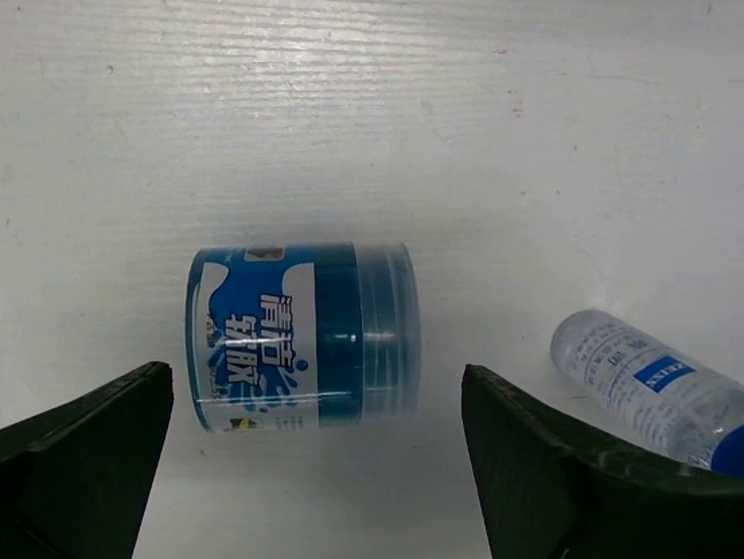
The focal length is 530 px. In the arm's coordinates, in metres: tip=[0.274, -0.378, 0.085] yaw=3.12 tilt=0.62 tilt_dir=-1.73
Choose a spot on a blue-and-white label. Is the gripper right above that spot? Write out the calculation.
Blue-and-white label: pixel (254, 323)
Going straight down, the gripper lands at: (312, 362)
Offset right in the picture ≈ -0.017 m
Offset up in the picture ≈ 0.012 m
Picture right, in the arm's axes = (cos(yaw), sin(yaw)) = (cos(3.12), sin(3.12)) = (-1.000, 0.022)
Picture up, in the arm's axes = (-sin(yaw), cos(yaw)) = (-0.022, -1.000)
Move = offset right * picture right + offset up * picture up = -0.017 * (-1.000, 0.022) + 0.012 * (-0.022, -1.000) = (0.017, -0.012) m
Target = tip + move = (0.274, -0.378) + (0.017, -0.012) = (0.291, -0.390) m
Distance to move = sqrt(0.017^2 + (-0.012)^2) = 0.021 m
Lined up (within 0.02 m)? 0.021 >= 0.02, so no
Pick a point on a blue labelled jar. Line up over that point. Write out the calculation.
Blue labelled jar: pixel (303, 334)
Going straight down, the gripper lands at: (312, 362)
Offset right in the picture ≈ -0.003 m
Offset up in the picture ≈ 0.008 m
Picture right, in the arm's axes = (cos(yaw), sin(yaw)) = (cos(3.12), sin(3.12)) = (-1.000, 0.022)
Picture up, in the arm's axes = (-sin(yaw), cos(yaw)) = (-0.022, -1.000)
Move = offset right * picture right + offset up * picture up = -0.003 * (-1.000, 0.022) + 0.008 * (-0.022, -1.000) = (0.003, -0.008) m
Target = tip + move = (0.274, -0.378) + (0.003, -0.008) = (0.277, -0.386) m
Distance to move = sqrt(0.003^2 + (-0.008)^2) = 0.009 m
Lined up before moving (within 0.02 m)? 0.009 < 0.02, so yes
